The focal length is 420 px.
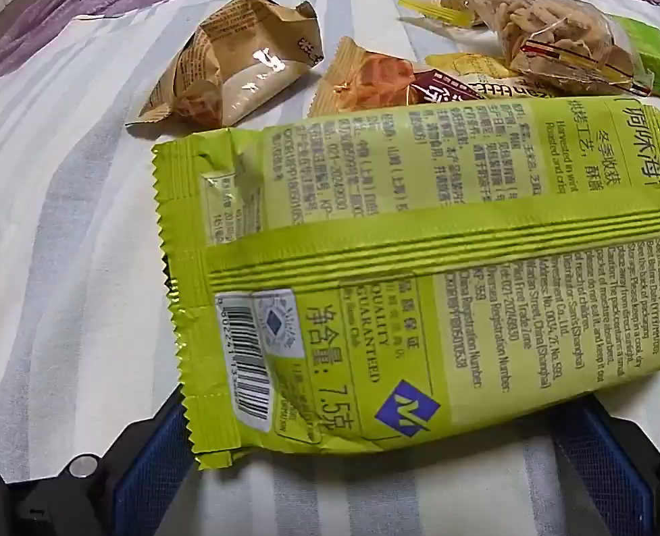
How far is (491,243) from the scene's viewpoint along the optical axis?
0.242 feet

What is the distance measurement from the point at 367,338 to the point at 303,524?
0.058 metres

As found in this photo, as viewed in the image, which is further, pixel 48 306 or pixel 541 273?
pixel 48 306

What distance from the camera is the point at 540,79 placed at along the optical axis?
0.156 meters

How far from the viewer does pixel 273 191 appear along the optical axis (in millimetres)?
80

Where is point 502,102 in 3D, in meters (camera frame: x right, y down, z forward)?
(0.034, -0.034, 0.075)

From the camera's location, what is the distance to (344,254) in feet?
0.254

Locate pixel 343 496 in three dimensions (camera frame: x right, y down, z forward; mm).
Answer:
(2, 59, 97)

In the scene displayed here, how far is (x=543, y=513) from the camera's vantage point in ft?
0.280

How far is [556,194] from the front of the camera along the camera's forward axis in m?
0.073

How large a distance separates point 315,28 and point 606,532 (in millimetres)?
229

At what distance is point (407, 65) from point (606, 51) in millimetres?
96

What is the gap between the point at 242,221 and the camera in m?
0.086

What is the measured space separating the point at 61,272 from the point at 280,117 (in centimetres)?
11.8

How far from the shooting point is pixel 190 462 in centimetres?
9.8

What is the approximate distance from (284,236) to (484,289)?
0.039 m

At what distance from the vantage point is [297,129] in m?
0.079

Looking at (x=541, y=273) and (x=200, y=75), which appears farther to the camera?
(x=200, y=75)

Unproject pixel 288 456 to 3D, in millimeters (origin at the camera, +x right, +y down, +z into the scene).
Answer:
(-12, 51, 104)

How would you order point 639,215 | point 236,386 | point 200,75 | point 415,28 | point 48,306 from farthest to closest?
point 415,28
point 200,75
point 48,306
point 236,386
point 639,215

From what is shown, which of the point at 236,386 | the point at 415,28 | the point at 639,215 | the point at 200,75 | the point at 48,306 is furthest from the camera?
the point at 415,28

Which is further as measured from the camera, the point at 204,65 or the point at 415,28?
the point at 415,28

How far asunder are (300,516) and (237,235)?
7.3 cm
